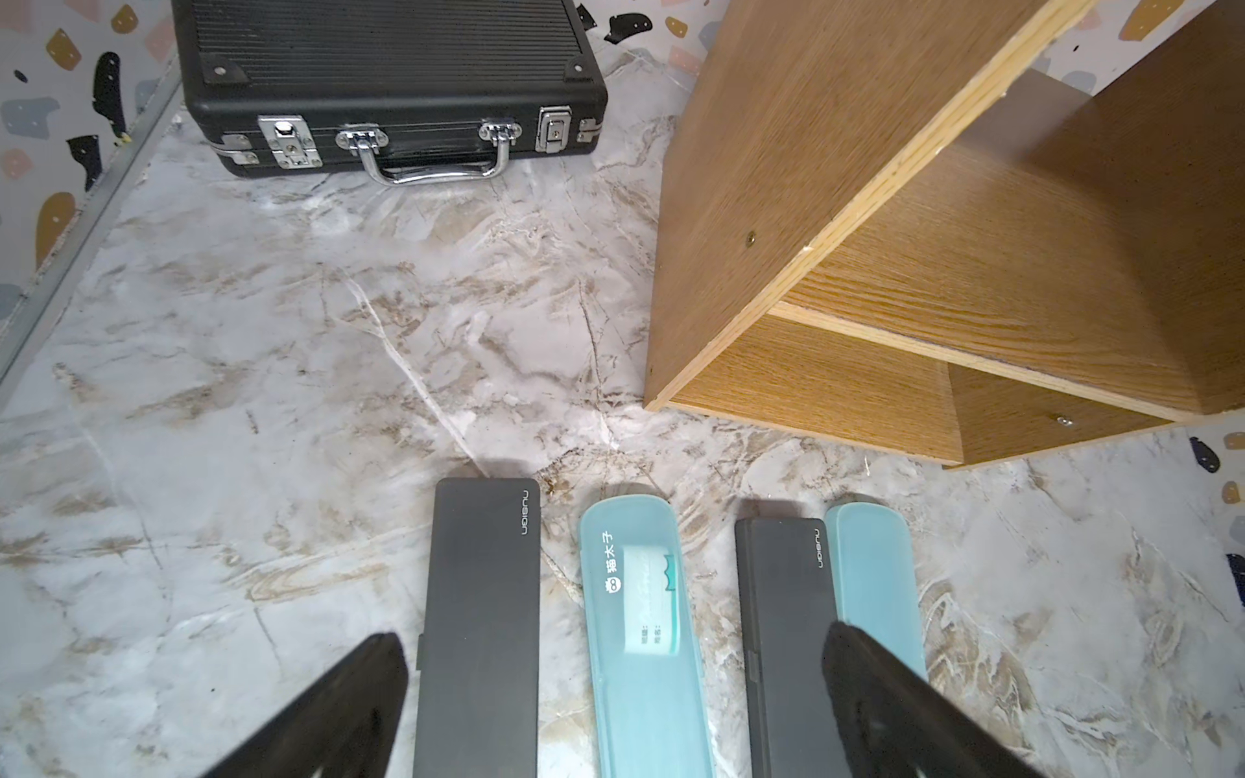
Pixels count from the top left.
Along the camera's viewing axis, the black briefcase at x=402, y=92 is 31.7 cm out.
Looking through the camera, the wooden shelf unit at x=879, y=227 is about 23.9 cm away.
